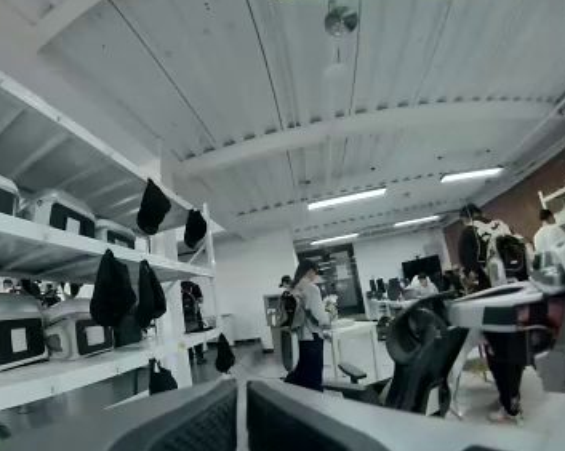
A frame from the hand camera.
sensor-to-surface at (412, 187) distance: 4.6 metres
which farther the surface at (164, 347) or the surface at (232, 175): the surface at (232, 175)
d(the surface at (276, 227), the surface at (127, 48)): 4.7 metres
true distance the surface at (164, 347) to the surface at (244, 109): 2.1 metres
